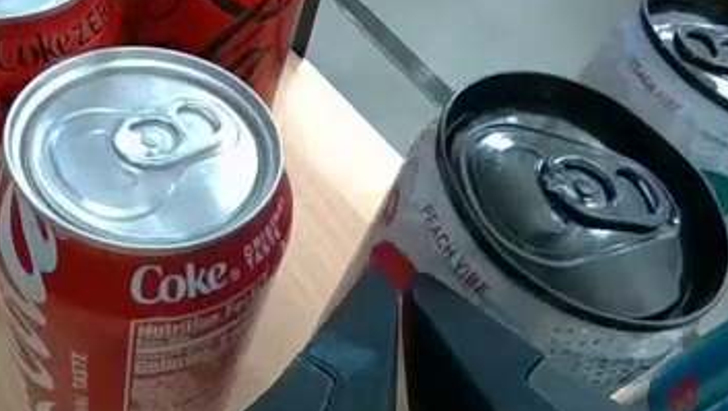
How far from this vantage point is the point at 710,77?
15.4cm

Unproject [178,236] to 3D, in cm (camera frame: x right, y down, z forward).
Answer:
(-3.4, 0.6, 12.3)

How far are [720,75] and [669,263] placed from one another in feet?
0.212

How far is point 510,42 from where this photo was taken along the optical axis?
2085 mm

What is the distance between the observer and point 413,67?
73.12 inches

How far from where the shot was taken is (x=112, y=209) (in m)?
0.122

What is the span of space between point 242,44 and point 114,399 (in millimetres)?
110

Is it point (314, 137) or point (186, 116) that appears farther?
point (314, 137)

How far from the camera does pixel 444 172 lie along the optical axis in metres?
0.114

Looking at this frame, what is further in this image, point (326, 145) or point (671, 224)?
point (326, 145)

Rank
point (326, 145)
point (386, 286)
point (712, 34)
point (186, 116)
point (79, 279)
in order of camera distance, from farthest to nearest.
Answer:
point (326, 145) > point (712, 34) > point (186, 116) > point (79, 279) > point (386, 286)

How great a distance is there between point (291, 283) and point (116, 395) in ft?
0.402

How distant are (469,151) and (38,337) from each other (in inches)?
3.76

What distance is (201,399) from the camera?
171 millimetres

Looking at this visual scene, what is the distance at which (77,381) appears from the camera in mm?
147

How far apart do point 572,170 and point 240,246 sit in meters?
0.064

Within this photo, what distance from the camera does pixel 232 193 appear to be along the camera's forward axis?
0.133m

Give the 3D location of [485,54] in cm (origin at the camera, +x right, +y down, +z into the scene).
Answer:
(36.1, -44.9, 200.8)

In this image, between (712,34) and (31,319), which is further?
(712,34)

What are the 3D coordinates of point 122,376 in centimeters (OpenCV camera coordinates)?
(-5.2, 3.7, 14.3)

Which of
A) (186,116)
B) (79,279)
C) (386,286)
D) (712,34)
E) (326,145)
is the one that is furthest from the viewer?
(326,145)

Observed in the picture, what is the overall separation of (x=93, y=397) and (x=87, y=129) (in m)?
0.063

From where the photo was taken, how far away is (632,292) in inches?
4.37
